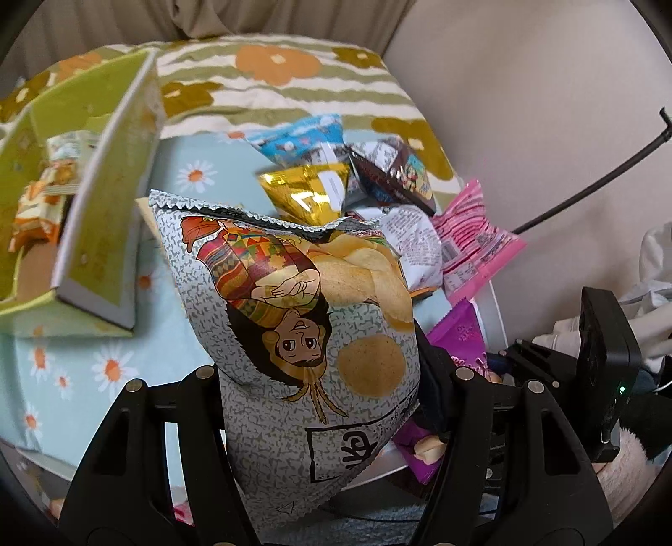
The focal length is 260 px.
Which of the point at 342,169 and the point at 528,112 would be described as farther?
the point at 528,112

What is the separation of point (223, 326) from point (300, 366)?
0.95 inches

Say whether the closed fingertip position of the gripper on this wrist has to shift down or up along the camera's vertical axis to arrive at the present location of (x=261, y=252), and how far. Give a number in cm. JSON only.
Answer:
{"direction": "up", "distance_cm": 3.6}

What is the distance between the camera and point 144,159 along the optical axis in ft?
0.687

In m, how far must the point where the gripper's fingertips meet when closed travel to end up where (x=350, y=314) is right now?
0.060

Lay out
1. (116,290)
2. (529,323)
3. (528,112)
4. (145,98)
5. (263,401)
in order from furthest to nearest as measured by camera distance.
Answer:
(529,323) → (528,112) → (145,98) → (116,290) → (263,401)

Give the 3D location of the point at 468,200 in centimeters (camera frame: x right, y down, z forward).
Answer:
(15.3, -6.4, 26.3)

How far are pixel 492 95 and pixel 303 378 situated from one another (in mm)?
900

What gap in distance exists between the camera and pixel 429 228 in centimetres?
23.7

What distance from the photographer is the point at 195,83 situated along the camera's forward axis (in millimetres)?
549

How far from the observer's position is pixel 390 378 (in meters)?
0.073

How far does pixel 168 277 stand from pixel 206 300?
0.656 feet

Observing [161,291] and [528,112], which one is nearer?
[161,291]

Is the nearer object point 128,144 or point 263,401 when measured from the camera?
point 263,401

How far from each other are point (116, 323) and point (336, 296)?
19.6cm

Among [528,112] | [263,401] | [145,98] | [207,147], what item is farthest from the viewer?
[528,112]

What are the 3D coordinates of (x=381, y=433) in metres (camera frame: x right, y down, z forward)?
(0.015, 0.057, 0.068)

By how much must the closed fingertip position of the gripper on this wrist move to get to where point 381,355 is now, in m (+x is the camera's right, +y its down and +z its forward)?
(0.014, -0.005, -0.057)

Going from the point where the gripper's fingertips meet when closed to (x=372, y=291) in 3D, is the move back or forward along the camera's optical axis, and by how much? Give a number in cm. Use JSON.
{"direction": "back", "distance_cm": 5.1}

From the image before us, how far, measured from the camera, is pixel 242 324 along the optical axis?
0.066 m

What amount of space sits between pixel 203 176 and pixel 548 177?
76.2 centimetres

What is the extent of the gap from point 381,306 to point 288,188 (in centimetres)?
16.6

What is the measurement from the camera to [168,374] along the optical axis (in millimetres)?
182

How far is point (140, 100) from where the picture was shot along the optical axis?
0.166 m

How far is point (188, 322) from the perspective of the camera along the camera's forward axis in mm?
208

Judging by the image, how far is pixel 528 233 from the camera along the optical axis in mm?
592

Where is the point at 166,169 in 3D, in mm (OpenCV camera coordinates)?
(-207, -107, 257)
